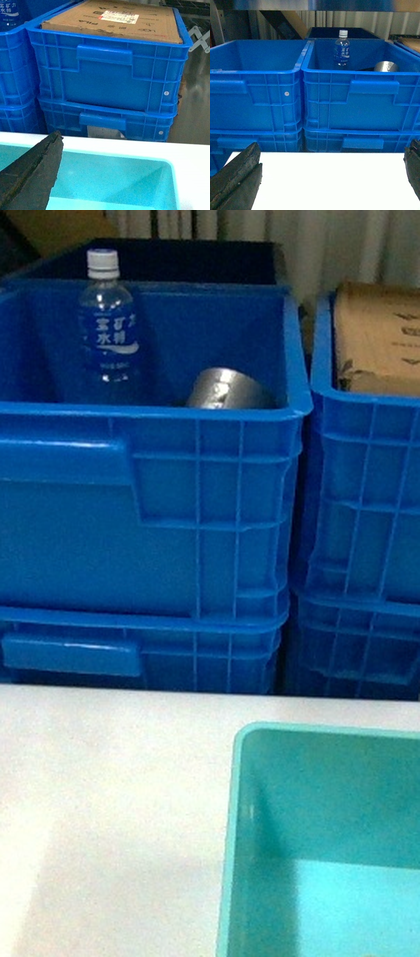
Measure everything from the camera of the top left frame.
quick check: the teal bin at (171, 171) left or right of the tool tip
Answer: Right for the teal bin at (171, 171).
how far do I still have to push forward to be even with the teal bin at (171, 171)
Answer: The teal bin at (171, 171): 4.2 in.
